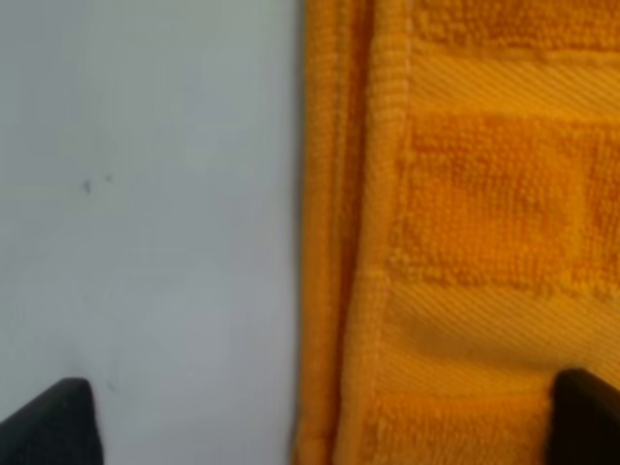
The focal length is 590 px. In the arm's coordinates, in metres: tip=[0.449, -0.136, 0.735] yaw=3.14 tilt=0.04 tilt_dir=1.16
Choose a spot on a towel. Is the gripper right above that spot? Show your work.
Towel: at (461, 189)
Where the gripper would land: (324, 380)
Gap right in the image ≈ 0.021 m
Gap up in the image ≈ 0.044 m
Image right, in the arm's axes = (cos(yaw), sin(yaw)) = (cos(3.14), sin(3.14)) = (-1.000, 0.002)
Image up, in the arm's axes = (-sin(yaw), cos(yaw)) = (-0.002, -1.000)
Move = gap right × image right + gap up × image up = 0.021 × (-1.000, 0.002) + 0.044 × (-0.002, -1.000) = (-0.021, -0.044) m
Goal = tip + move = (0.449, -0.136) + (-0.021, -0.044) = (0.428, -0.180) m
Length of the move = √((-0.021)² + (-0.044)²) = 0.049 m
Lined up (within 0.02 m)? 0.049 ≥ 0.02, so no
